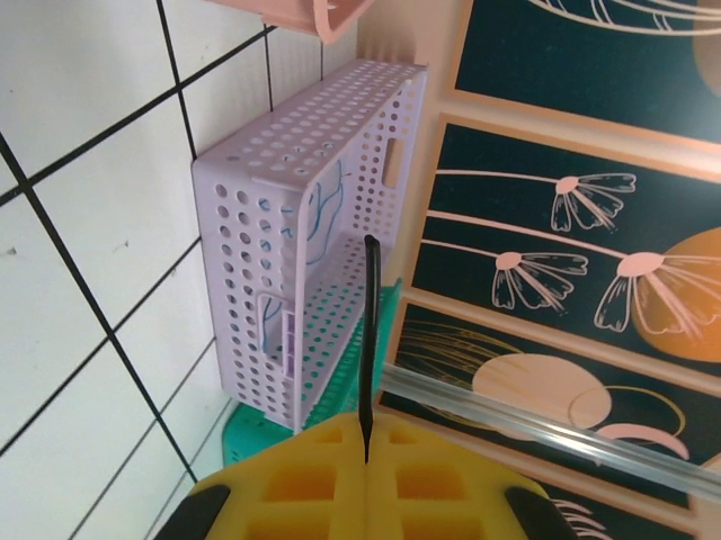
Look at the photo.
Tell me the distance between the camera and the point at 356,316.
1. 188.0 centimeters
2. 51.6 centimeters
3. 358.6 centimeters
4. 98.5 centimeters
-> 2
Tell me the distance between the point at 356,316 and the point at 336,432.
1. 24.8 centimeters
2. 43.5 centimeters
3. 76.3 centimeters
-> 2
The point at 420,359 — depth?
1. 188.9 centimeters
2. 91.3 centimeters
-> 2
The point at 455,252 and the point at 336,432: which is further from the camera?
1. the point at 455,252
2. the point at 336,432
-> 1
